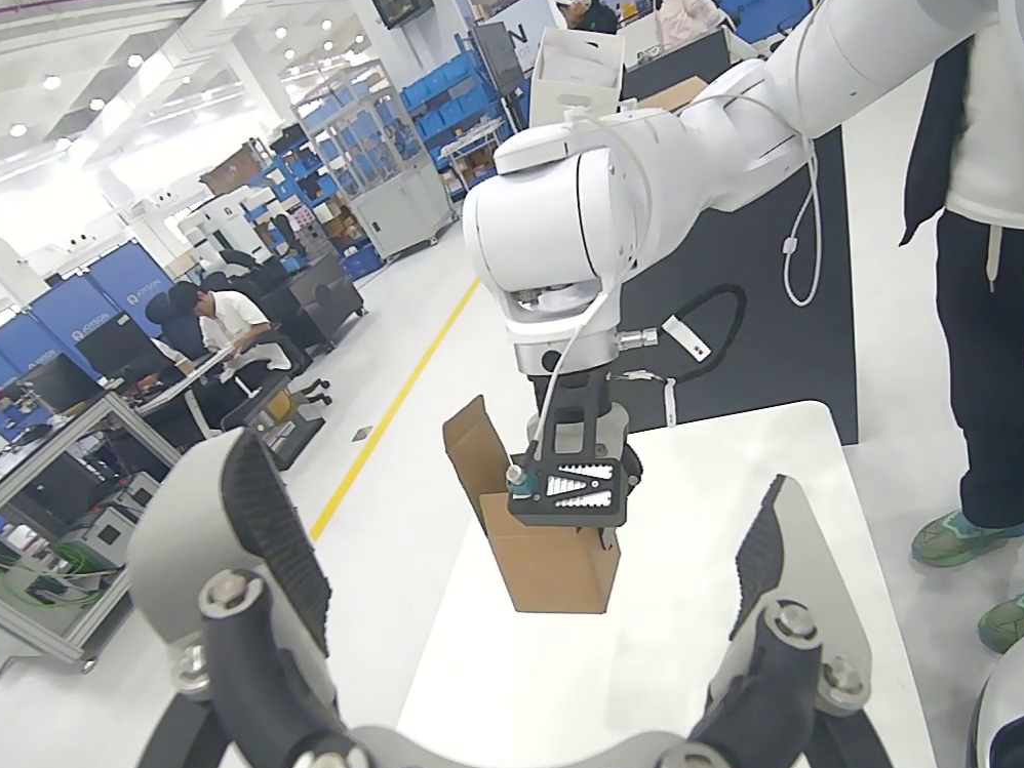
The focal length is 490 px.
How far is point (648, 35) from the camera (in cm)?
515.7
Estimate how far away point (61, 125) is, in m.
6.00
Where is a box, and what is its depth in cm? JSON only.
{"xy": [577, 65], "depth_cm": 115.2}
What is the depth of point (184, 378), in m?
2.89
